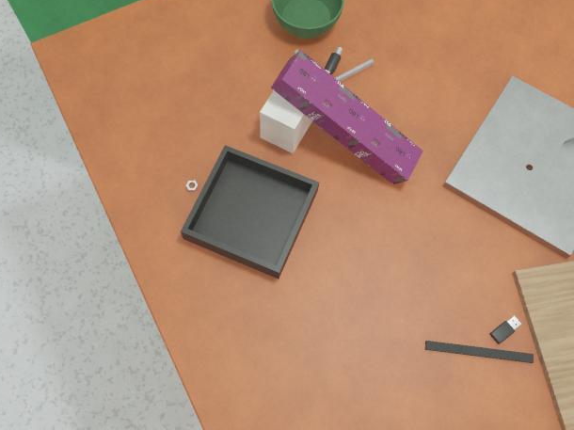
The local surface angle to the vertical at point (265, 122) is 0°.
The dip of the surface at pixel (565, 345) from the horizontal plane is 0°.
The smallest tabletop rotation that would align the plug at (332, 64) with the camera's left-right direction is 66°.
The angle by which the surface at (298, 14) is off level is 0°.
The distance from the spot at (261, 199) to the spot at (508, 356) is 34cm.
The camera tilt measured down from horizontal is 69°.
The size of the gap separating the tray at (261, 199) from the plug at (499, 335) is 25cm.
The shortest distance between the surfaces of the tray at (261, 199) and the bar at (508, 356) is 18cm.
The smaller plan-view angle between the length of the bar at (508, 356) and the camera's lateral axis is 7°.
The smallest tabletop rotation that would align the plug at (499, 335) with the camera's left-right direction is 37°.
